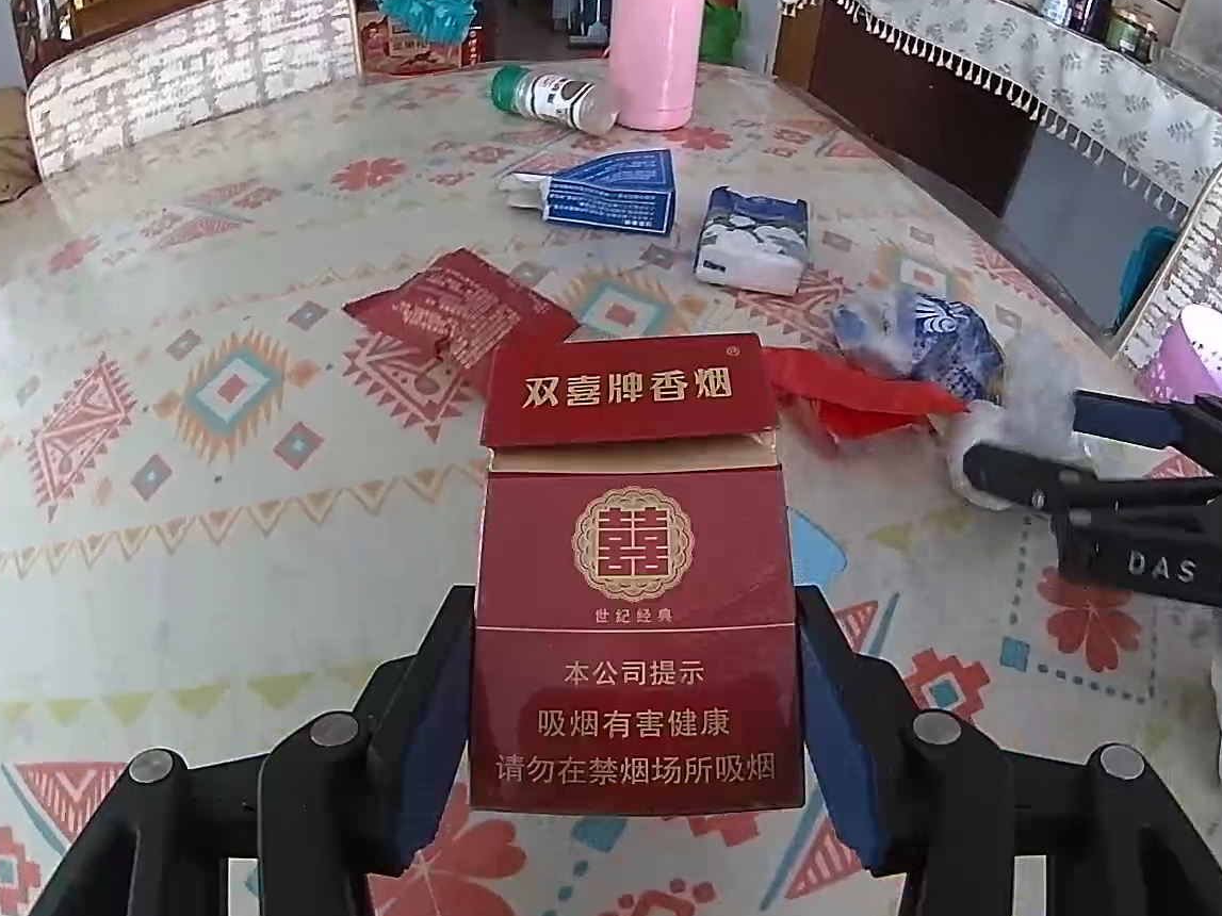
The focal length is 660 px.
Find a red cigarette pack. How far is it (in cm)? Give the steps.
Pixel: (633, 574)
Edges: (479, 581), (791, 572)
Span in pixels = sqrt((791 - 479)^2 + (581 - 572)^2) = 312 px
True span: about 5.3 cm
Distance from the camera = focal length * true span / span in pixels = 660 * 5.3 / 312 = 11.2 cm
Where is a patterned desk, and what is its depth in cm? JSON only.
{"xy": [107, 468], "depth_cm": 22.0}
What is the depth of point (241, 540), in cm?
20.6
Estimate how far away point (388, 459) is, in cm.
23.8
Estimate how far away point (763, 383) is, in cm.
12.2
